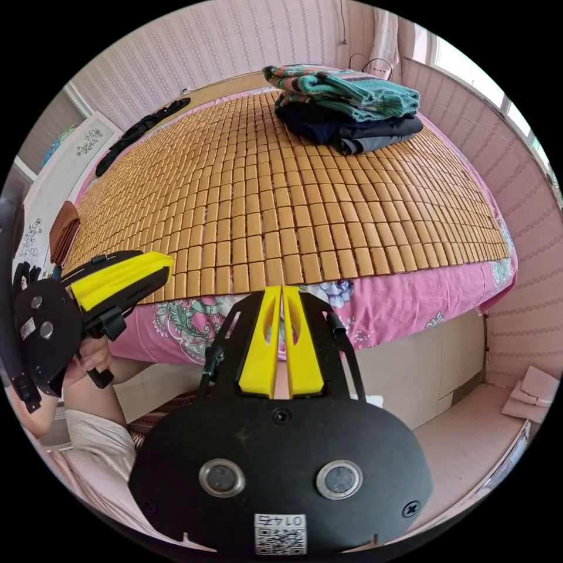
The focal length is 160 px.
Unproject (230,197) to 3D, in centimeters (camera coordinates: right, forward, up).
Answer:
(-9.5, 25.8, 15.9)

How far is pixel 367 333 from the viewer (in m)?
0.21

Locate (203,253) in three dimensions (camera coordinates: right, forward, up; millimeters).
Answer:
(-126, 240, 55)

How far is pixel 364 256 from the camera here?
0.21m

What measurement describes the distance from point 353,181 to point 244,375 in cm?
32.3

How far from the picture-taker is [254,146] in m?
0.29

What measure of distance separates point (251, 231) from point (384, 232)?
8.11 inches

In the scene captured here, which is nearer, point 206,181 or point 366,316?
point 366,316

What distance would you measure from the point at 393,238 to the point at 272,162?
260 mm

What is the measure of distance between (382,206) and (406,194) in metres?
0.07

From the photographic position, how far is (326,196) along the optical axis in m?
0.24

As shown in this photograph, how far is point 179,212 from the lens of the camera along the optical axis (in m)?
0.26

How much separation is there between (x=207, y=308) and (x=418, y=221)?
37.2cm

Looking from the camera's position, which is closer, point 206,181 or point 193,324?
point 193,324

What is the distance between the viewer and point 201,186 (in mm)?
271

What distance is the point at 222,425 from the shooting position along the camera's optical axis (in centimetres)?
4.0

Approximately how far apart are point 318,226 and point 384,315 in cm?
15.9

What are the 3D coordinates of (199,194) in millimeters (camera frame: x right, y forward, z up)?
(-165, 267, 182)

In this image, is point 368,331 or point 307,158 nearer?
point 368,331

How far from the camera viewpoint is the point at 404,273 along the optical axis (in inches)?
8.08

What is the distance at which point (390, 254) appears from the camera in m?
0.21
